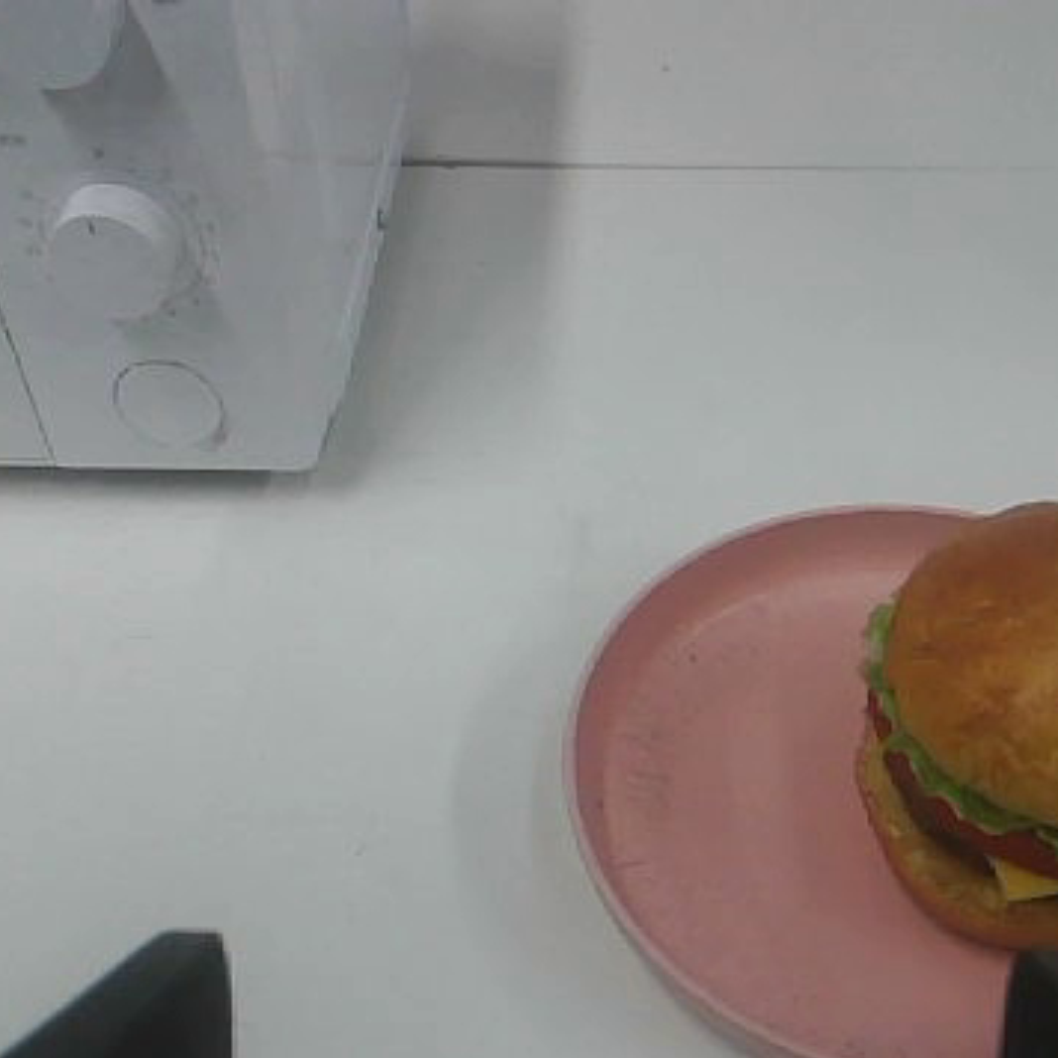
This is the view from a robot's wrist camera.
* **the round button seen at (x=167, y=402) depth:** 50.2 centimetres
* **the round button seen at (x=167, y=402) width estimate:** 3.5 centimetres
